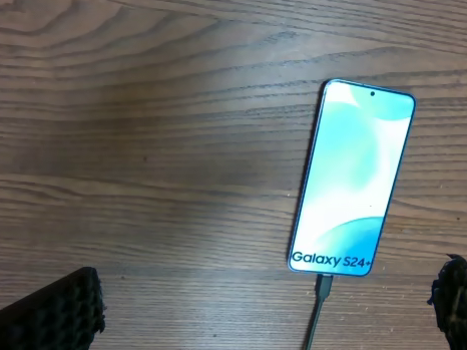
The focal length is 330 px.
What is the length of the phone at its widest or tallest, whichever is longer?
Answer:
15.6 cm
